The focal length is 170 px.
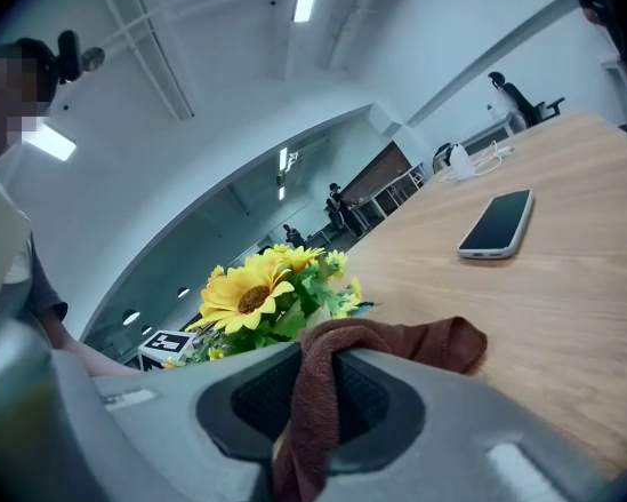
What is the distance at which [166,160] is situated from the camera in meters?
1.773

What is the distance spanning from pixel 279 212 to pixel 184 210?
3.233m

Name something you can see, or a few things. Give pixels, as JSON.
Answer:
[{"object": "phone", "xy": [498, 225]}, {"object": "brown cloth", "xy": [315, 421]}]

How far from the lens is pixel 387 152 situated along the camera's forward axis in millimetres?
3176

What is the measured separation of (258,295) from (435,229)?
1.175ft

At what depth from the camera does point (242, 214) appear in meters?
4.758

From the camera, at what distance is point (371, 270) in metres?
0.378

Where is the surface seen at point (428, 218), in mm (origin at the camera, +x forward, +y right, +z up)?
(391, 295, 84)

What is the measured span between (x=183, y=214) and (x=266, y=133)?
152.7 centimetres

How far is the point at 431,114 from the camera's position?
6.594ft

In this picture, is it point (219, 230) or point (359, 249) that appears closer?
point (359, 249)

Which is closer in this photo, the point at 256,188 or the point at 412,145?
the point at 412,145

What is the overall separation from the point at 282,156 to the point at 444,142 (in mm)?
3336

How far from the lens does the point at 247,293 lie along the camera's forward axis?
7.48 inches

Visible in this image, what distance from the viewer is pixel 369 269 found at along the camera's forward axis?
39.2 cm

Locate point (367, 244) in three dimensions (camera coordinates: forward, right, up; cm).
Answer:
(58.6, 18.7, 2.4)

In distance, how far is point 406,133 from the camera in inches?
98.13

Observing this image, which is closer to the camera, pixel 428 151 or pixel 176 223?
pixel 176 223
